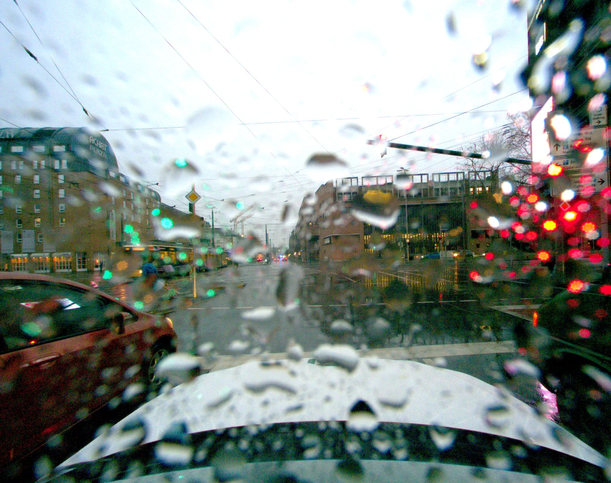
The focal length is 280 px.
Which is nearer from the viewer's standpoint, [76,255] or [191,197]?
[191,197]

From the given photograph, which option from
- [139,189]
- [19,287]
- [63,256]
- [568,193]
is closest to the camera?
[19,287]

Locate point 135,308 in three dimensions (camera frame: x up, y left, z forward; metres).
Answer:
(-0.69, 1.74, 2.96)

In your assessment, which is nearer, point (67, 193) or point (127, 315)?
point (127, 315)

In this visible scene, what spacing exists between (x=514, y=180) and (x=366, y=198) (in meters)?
54.3

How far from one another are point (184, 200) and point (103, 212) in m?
62.5

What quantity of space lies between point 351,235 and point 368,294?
5972 centimetres

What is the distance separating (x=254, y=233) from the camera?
11969 millimetres

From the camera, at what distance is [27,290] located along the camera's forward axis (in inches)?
87.1

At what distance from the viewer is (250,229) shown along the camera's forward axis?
11920 millimetres

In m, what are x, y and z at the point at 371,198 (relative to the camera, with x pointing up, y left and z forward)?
(10.17, -16.25, 66.09)

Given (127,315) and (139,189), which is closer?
(127,315)

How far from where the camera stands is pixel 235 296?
1112 centimetres

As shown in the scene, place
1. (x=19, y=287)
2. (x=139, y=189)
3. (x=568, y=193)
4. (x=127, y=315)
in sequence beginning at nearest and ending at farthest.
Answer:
(x=19, y=287)
(x=127, y=315)
(x=139, y=189)
(x=568, y=193)

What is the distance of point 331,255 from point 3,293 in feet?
222

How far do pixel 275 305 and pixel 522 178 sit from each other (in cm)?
1307

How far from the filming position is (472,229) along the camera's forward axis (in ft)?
203

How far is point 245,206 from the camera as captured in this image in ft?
38.7

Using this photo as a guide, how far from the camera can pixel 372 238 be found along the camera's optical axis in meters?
57.6

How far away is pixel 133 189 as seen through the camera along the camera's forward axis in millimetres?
10571

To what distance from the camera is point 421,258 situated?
45909 mm

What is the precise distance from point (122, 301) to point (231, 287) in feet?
38.8

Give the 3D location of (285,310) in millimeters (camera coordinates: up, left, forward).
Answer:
(-1875, 508, 7605)
